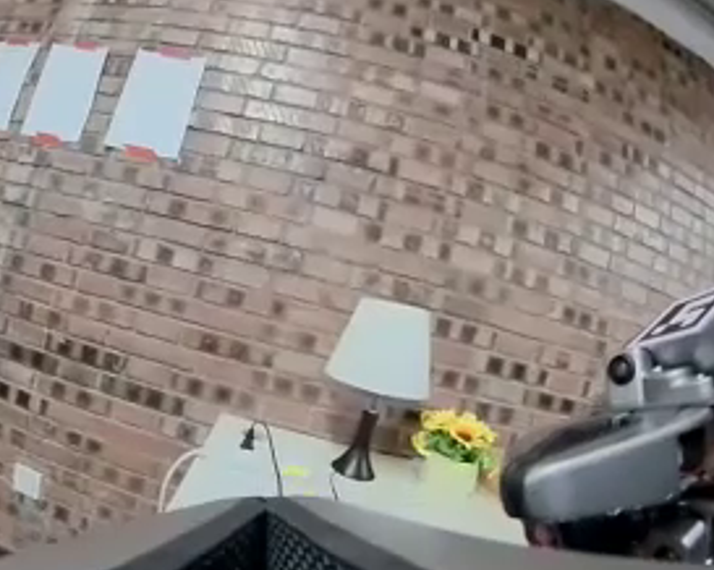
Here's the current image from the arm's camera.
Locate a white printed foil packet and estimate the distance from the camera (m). There isn't a white printed foil packet in this view.
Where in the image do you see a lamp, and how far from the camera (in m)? (377, 364), 0.72 m
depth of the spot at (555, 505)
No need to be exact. 0.14 m
